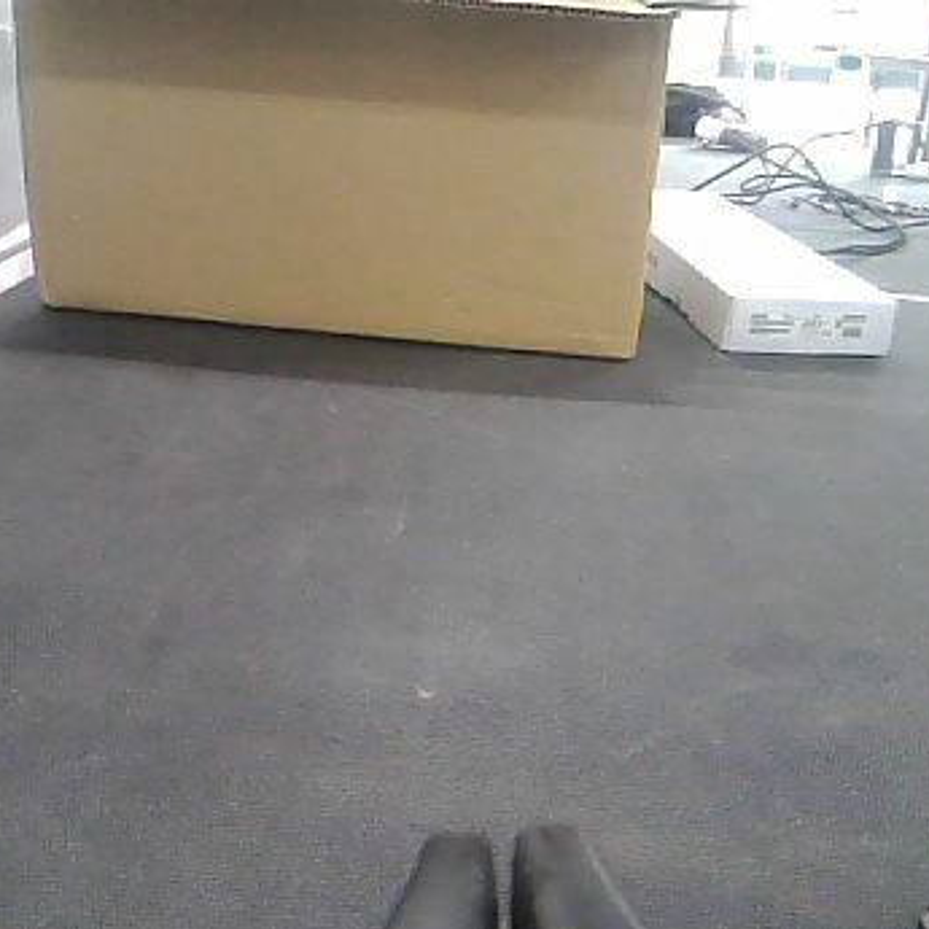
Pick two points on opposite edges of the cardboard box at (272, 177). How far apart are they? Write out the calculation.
Physical span ≈ 45.1 cm
Opposite edges: (28, 177), (652, 177)
Span in the image = 652 − 28 = 624 px
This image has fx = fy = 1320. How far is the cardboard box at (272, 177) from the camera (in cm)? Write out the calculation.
Depth = focal length × physical span ÷ span in the image = 1320 × 45.1 ÷ 624 = 95.4 cm
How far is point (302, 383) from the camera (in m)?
0.892
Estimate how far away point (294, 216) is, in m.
0.972
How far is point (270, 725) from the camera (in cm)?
47.9
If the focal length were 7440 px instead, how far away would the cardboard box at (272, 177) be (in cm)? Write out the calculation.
Depth = focal length × physical span ÷ span in the image = 7440 × 45.1 ÷ 624 = 537.7 cm
